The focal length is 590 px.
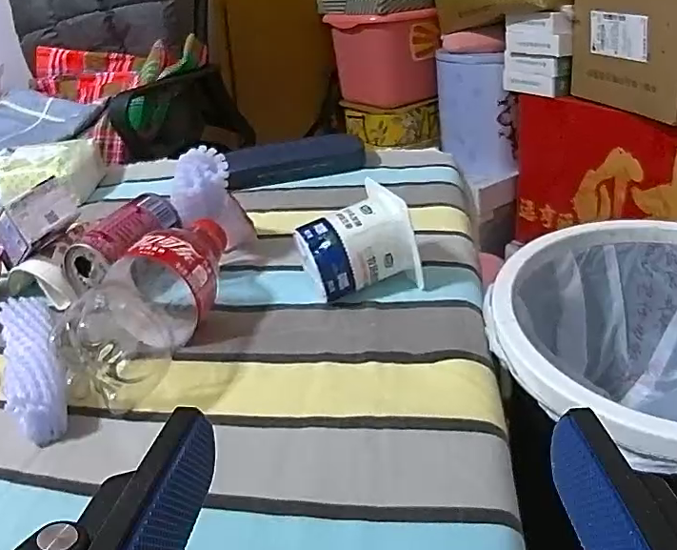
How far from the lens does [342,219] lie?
0.342 m

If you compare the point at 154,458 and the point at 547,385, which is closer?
the point at 154,458

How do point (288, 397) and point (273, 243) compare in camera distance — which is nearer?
point (288, 397)

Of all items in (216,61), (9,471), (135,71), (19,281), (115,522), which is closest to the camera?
(115,522)

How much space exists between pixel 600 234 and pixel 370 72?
873 mm

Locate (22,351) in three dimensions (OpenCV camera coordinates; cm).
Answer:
(-17.2, 4.1, 28.3)

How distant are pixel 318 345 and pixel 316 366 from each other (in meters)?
0.018

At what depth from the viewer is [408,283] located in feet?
1.196

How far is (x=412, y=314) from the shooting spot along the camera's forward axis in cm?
33.5

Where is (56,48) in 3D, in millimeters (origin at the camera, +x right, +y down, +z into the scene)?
(-567, -447, 1010)

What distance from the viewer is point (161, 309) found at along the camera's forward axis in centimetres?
32.6

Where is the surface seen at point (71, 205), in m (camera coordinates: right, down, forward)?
(-0.194, -0.050, 0.394)

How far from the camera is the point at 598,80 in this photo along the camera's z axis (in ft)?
2.868

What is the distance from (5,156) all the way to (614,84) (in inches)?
34.73

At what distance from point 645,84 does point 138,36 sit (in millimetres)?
875

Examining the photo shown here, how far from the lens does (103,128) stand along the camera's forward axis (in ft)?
2.779

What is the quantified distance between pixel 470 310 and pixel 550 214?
2.661ft

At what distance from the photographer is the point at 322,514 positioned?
216mm

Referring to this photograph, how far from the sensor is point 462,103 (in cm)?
110.8

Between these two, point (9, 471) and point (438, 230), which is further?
point (438, 230)

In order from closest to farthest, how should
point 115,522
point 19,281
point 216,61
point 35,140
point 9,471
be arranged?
point 115,522
point 9,471
point 19,281
point 35,140
point 216,61

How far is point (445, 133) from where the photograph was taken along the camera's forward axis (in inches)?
46.69

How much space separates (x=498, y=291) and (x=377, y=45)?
35.93 inches
